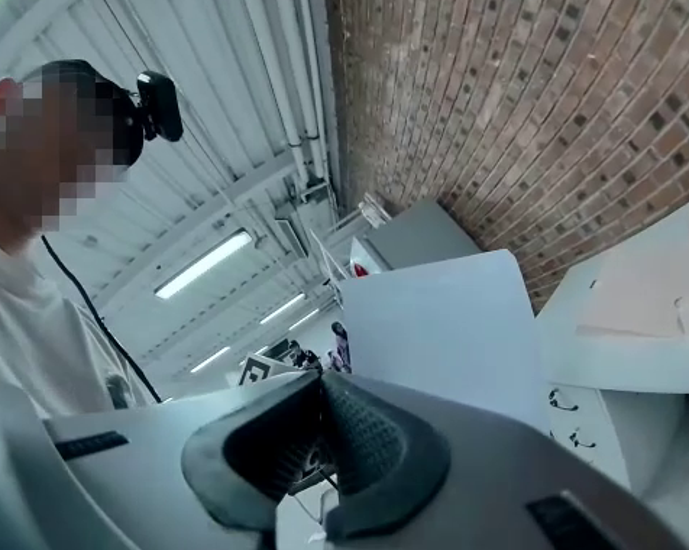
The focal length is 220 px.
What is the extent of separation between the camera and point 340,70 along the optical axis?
1150 millimetres

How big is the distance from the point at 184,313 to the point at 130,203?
254.9 cm

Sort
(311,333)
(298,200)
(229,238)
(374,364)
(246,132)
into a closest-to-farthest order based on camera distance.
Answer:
(374,364) → (246,132) → (229,238) → (298,200) → (311,333)

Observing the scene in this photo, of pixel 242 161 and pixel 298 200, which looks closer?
pixel 242 161

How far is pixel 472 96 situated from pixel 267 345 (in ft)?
17.313

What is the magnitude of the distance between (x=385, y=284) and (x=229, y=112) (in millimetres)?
1942

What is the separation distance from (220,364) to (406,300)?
18.685 feet

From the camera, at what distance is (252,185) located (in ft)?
6.353

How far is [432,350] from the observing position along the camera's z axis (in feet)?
0.695

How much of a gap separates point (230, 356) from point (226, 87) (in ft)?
17.164

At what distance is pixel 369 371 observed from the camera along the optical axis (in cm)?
22.7

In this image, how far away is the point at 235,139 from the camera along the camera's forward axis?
5.193 ft

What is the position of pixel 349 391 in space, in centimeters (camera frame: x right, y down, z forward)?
(0.3, 5.1, 9.1)

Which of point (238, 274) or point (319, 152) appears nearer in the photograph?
point (319, 152)

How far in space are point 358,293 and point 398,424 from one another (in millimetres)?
193

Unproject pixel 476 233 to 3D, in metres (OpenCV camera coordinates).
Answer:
(0.773, -0.233, 1.179)

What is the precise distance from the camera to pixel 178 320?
10.868 ft

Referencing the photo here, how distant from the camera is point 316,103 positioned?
1.318 m

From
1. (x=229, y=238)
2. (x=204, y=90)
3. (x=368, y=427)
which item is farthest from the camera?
(x=229, y=238)

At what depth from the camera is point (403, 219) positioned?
1201mm

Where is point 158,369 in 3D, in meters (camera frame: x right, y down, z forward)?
(-3.860, 2.061, 3.504)

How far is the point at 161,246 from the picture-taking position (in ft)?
6.055

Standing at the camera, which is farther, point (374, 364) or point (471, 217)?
point (471, 217)
